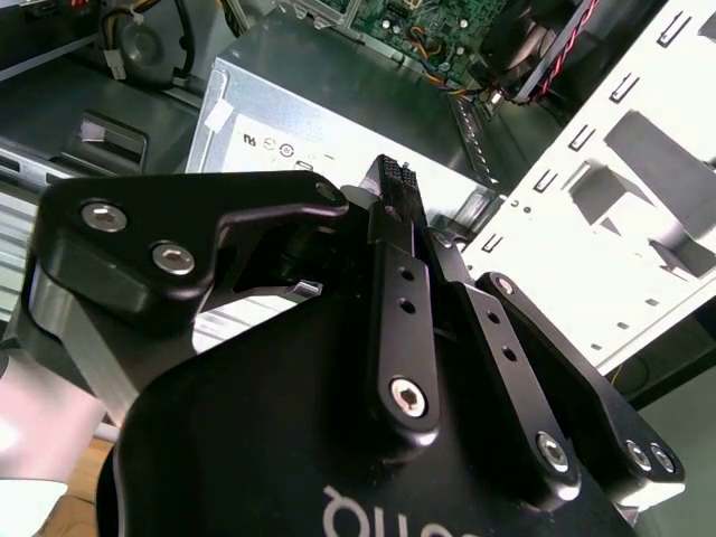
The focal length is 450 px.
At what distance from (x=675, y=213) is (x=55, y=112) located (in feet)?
1.253

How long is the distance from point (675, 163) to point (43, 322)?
0.338 meters

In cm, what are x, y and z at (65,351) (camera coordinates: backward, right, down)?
(-8.4, -5.5, 1.6)

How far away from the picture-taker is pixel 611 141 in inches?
13.66

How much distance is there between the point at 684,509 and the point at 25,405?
214.2 centimetres

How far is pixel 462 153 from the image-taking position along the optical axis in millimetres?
232

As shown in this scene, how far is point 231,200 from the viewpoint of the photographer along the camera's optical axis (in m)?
0.096

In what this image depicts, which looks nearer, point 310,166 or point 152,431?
point 152,431

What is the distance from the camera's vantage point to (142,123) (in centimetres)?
30.1

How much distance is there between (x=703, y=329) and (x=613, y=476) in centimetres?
193.8

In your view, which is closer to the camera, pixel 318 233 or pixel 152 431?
pixel 152 431

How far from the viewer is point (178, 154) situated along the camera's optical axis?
0.288 m

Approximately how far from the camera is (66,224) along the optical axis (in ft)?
0.232

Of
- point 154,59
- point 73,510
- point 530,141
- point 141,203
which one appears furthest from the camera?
point 73,510

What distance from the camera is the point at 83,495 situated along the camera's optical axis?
1.062 metres

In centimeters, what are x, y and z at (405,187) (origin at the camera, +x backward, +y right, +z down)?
(-15.3, 1.7, -2.7)

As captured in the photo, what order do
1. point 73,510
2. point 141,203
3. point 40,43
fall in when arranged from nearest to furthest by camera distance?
point 141,203 < point 40,43 < point 73,510

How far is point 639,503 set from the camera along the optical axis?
0.283 ft

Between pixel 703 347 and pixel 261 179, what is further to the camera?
pixel 703 347

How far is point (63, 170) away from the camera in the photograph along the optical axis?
209 mm

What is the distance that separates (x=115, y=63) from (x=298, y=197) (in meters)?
0.290

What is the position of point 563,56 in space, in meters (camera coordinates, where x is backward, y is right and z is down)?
(-0.167, 0.079, -0.080)

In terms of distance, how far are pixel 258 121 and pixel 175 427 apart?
0.164 m
